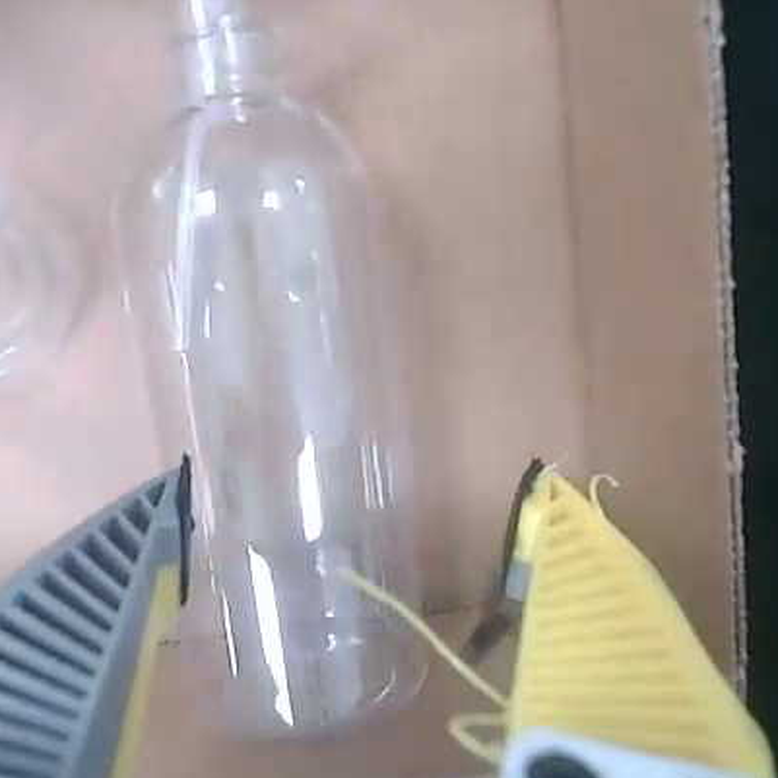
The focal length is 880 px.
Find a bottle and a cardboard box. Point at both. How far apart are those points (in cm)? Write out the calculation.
Bottle: at (247, 239), depth ≈ 16.4 cm
Cardboard box: at (518, 68), depth ≈ 15.8 cm
Gap in the image plane ≈ 5.7 cm
Depth gap = 16.4 − 15.8 = 0.6 cm
Straight-line distance = √(gap in the image plane² + depth gap²) = √(5.7² + 0.6²) = 5.7 cm
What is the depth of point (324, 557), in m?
0.17
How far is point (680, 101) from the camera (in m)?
0.12
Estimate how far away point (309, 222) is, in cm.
16.5
